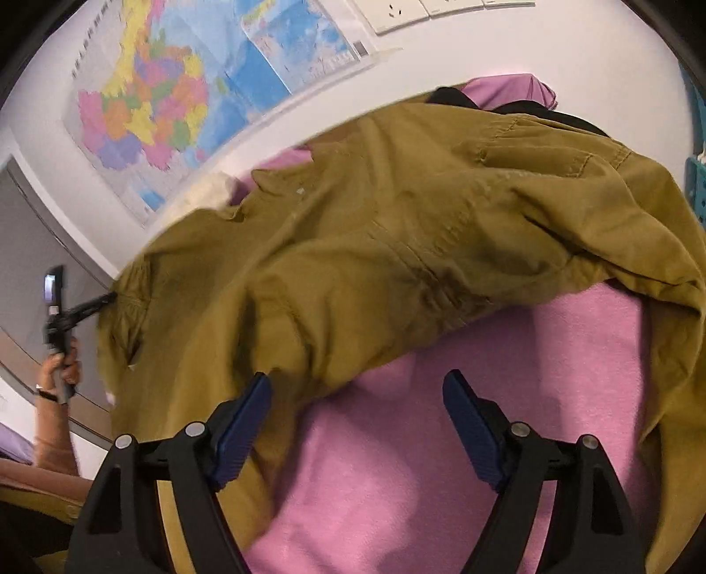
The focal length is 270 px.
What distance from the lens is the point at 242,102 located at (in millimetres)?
365

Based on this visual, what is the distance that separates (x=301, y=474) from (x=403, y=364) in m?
0.090

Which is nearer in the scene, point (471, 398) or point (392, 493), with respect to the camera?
point (471, 398)

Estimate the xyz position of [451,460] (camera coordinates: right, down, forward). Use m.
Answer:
(0.045, 0.073, 0.105)

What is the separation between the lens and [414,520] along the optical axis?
0.309ft

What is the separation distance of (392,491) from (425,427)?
0.037 metres

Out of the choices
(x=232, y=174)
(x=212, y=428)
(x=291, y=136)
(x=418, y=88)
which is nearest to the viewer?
(x=212, y=428)

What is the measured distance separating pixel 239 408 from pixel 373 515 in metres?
0.087

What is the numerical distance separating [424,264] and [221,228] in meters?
0.367

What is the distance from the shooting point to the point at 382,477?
11.6cm

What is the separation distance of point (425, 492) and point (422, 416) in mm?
40

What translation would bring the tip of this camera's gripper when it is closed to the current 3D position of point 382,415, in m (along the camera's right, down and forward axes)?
(0.014, 0.024, 0.008)

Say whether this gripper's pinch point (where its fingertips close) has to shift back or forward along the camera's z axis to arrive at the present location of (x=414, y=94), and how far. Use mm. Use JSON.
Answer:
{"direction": "forward", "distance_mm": 182}

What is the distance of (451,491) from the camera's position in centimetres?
9.6

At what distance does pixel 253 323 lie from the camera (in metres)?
0.133

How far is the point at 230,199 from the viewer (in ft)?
1.588

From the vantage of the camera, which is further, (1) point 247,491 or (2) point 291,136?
(2) point 291,136

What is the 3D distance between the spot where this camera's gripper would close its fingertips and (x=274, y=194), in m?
0.329

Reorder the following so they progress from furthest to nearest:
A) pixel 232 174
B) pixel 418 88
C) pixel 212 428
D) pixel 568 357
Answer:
pixel 232 174 → pixel 418 88 → pixel 568 357 → pixel 212 428

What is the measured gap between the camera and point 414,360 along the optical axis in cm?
14.8

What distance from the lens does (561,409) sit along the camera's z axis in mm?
91

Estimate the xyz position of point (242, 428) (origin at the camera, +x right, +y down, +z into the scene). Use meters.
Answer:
(-0.037, 0.042, 0.078)

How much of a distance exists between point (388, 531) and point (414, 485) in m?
0.028

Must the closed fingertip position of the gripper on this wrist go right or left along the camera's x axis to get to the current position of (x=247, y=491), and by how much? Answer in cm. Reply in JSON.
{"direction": "left", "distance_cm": 5.4}

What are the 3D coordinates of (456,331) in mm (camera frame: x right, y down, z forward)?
(58, 16, 145)

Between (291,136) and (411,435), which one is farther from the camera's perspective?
(291,136)

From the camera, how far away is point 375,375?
6.09 inches
